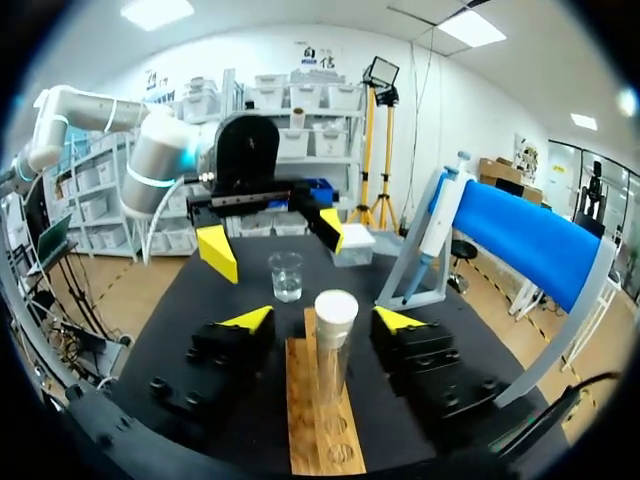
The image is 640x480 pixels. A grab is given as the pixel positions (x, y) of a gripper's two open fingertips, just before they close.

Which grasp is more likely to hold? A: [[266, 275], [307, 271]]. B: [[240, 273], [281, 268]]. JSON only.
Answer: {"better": "A", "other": "finger_hits_object"}

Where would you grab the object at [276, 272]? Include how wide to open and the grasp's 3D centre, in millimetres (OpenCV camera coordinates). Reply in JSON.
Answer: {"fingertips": [[265, 274], [308, 270]], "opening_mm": 87, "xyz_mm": [-75, 77, 414]}

